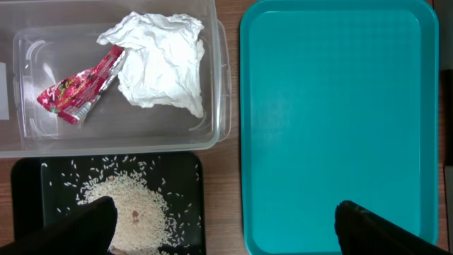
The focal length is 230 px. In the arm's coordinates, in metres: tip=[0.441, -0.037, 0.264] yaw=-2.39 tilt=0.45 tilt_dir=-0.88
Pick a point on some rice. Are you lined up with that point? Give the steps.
Rice: pixel (131, 205)
Spot straight below the gripper: (221, 149)
Gap right in the picture ≈ -0.141 m
Gap up in the picture ≈ -0.091 m
Picture right, in the arm's axes = (cos(yaw), sin(yaw)) = (cos(-2.39), sin(-2.39)) = (-0.731, -0.683)
Picture up, in the arm's axes = (-sin(yaw), cos(yaw)) = (0.683, -0.731)
Move = gap right · picture right + gap up · picture up = -0.141 · (-0.731, -0.683) + (-0.091) · (0.683, -0.731) = (0.041, 0.163) m
Goal = tip + move = (0.441, -0.037) + (0.041, 0.163) = (0.482, 0.126) m
Distance to move = √(0.041² + 0.163²) = 0.168 m
Lined up (within 0.02 m)? 0.168 ≥ 0.02, so no
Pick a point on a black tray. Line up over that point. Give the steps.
Black tray: pixel (29, 191)
Spot straight below the gripper: (221, 149)
Gap right in the picture ≈ -0.294 m
Gap up in the picture ≈ -0.067 m
Picture right, in the arm's axes = (cos(yaw), sin(yaw)) = (cos(-2.39), sin(-2.39)) = (-0.731, -0.683)
Picture up, in the arm's axes = (-sin(yaw), cos(yaw)) = (0.683, -0.731)
Move = gap right · picture right + gap up · picture up = -0.294 · (-0.731, -0.683) + (-0.067) · (0.683, -0.731) = (0.169, 0.250) m
Goal = tip + move = (0.441, -0.037) + (0.169, 0.250) = (0.610, 0.213) m
Distance to move = √(0.169² + 0.250²) = 0.302 m
Lined up before the move (within 0.02 m)? 0.302 ≥ 0.02, so no
